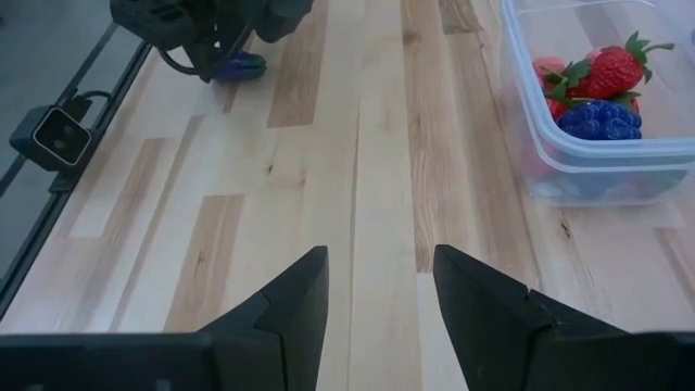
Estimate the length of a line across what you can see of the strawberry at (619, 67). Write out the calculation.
True span ~ 3.3 cm
Edges: (609, 47), (630, 89)
Apparent span = sqrt((630 - 609)**2 + (89 - 47)**2) = 47 px
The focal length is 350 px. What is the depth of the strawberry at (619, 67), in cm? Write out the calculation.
Depth = focal length * true span / apparent span = 350 * 3.3 / 47 = 24.6 cm
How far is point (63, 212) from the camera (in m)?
0.32
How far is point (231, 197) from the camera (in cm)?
29.9
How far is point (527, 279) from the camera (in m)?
0.23
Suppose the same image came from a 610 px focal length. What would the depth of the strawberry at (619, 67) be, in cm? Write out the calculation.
Depth = focal length * true span / apparent span = 610 * 3.3 / 47 = 42.8 cm
